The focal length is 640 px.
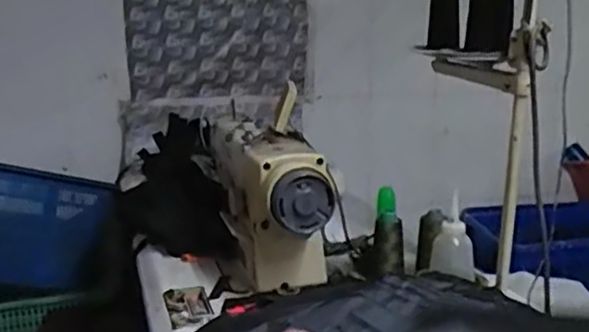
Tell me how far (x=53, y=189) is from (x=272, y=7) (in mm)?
812

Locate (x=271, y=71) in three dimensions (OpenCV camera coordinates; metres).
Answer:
(-0.069, -0.285, 1.931)

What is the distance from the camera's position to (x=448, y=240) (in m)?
0.876

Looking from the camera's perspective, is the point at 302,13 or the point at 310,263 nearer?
the point at 310,263

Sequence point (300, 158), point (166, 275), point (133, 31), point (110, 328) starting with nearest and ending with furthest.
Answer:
1. point (300, 158)
2. point (166, 275)
3. point (110, 328)
4. point (133, 31)

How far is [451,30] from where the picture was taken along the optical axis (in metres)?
1.006

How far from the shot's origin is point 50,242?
151.3cm

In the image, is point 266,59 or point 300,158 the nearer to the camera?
point 300,158

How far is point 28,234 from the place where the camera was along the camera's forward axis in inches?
58.48

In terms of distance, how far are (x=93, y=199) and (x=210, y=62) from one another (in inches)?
21.49

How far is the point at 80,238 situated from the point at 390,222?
866 millimetres

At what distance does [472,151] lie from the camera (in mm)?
2179

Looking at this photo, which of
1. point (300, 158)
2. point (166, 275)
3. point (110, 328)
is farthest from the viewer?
point (110, 328)

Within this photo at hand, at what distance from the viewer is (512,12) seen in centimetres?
87.5

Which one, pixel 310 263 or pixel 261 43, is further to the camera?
pixel 261 43

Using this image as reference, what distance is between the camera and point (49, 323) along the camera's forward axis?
1.517 m

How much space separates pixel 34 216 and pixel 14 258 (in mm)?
119

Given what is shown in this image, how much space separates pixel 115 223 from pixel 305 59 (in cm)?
77.0

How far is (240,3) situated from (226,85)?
0.783ft

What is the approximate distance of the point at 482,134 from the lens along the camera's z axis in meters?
2.153

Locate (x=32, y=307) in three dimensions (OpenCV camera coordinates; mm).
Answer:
(-615, 332, 1471)

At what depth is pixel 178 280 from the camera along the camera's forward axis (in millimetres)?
1027

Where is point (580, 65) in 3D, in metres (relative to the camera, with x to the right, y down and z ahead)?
(1.012, -0.357, 2.325)
